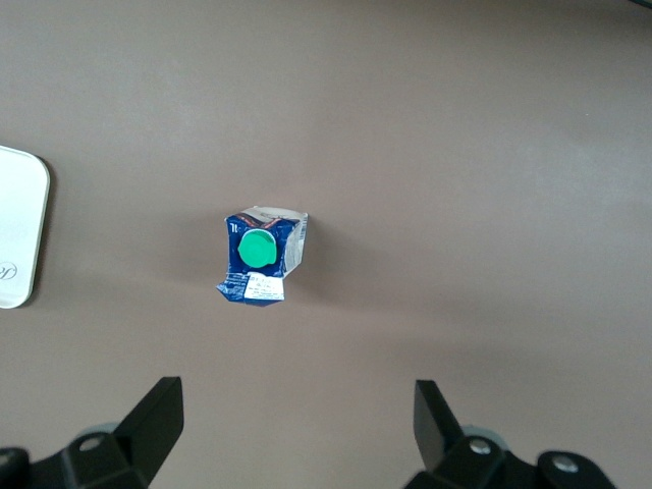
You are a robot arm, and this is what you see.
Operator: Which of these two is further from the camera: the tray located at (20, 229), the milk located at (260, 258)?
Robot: That would be the tray.
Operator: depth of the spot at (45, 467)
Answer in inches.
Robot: About 4.1 in.
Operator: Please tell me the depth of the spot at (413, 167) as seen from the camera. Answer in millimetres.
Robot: 531 mm from the camera.
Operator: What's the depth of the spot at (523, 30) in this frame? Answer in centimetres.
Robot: Depth: 50.6 cm.
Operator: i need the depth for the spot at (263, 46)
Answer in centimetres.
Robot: I'd estimate 50.9 cm.
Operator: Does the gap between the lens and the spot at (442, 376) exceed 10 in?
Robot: yes
